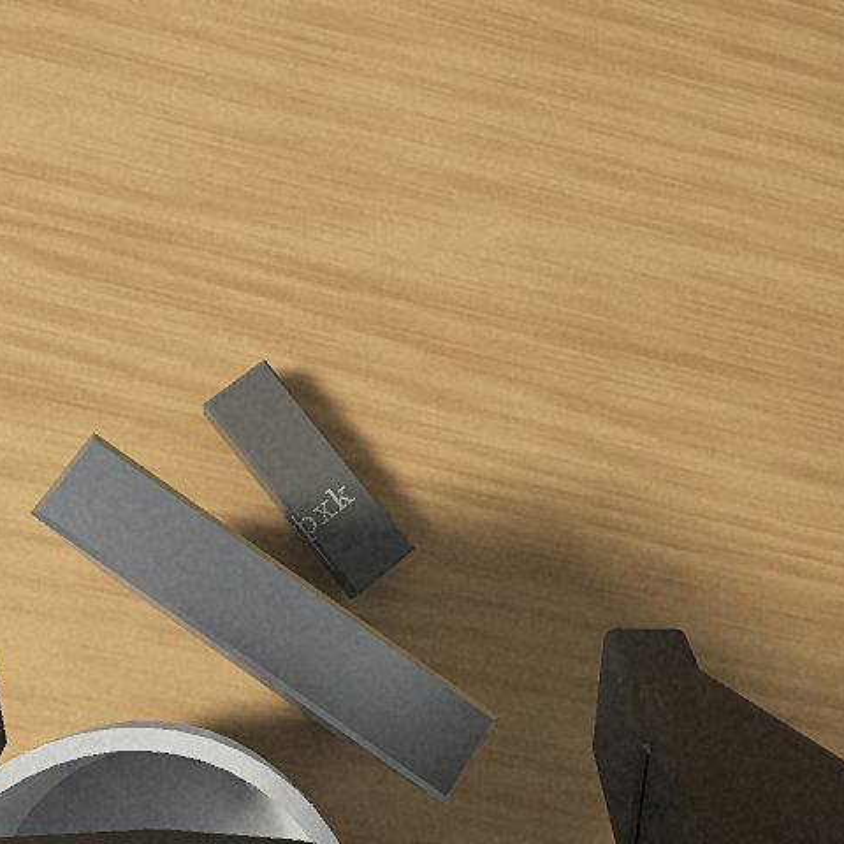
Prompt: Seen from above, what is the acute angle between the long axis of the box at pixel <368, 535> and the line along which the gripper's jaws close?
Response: approx. 50 deg

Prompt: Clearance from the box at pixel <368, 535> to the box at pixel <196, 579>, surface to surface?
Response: approx. 1.2 cm

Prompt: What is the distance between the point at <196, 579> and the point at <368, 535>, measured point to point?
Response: approx. 9.3 cm

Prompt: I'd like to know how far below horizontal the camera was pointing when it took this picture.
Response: approx. 73 deg

